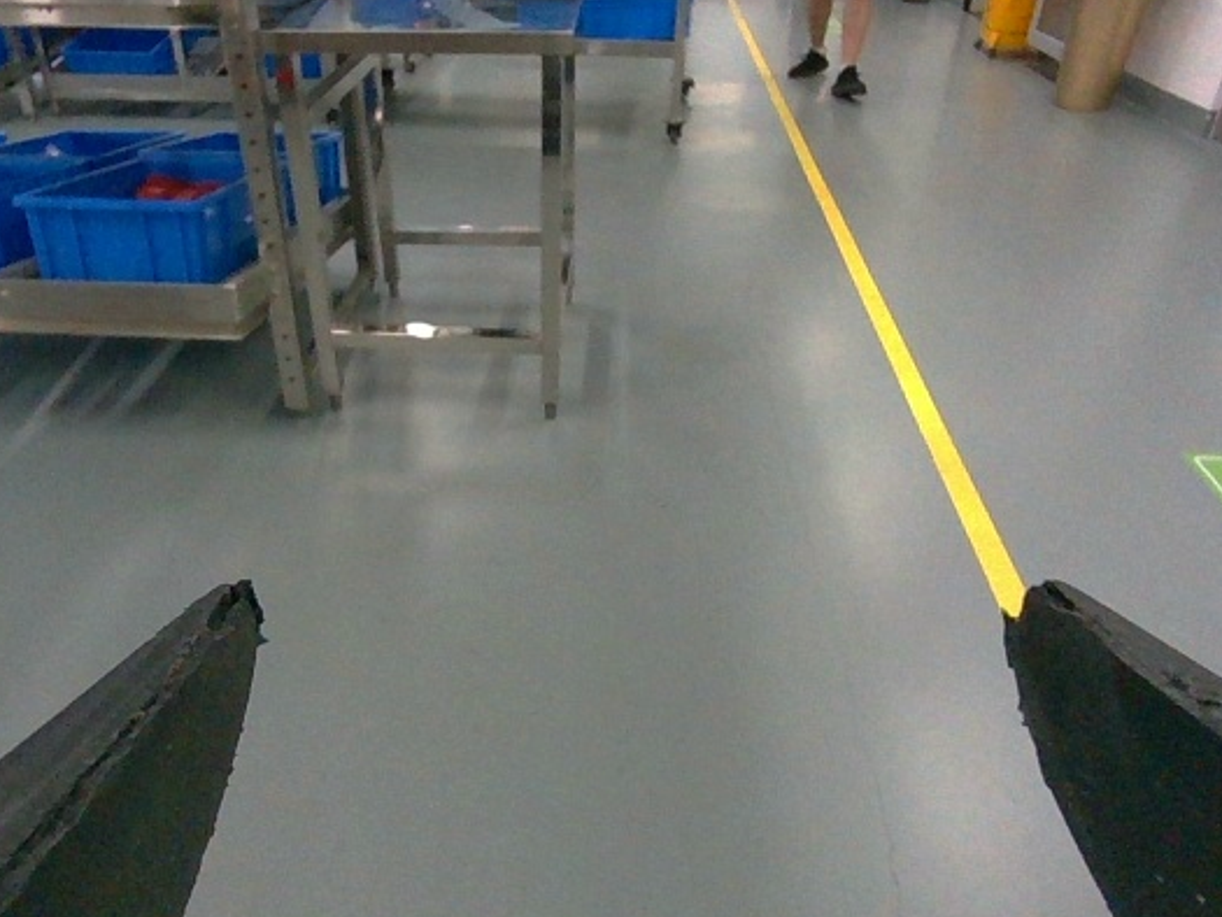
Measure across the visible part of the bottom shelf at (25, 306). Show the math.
Actual size ≈ 11.9 cm
Edge pixels: (25, 268), (25, 331)
Size in the image = 331 - 268 = 63 px
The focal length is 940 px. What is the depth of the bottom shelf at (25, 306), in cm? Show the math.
Distance from the camera = focal length · actual size / size in the image = 940 · 11.9 / 63 = 177.6 cm
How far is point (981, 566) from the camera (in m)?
1.574
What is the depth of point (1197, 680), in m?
0.087
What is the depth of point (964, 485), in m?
1.774
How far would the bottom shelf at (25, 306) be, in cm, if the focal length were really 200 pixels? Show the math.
Distance from the camera = focal length · actual size / size in the image = 200 · 11.9 / 63 = 37.8 cm
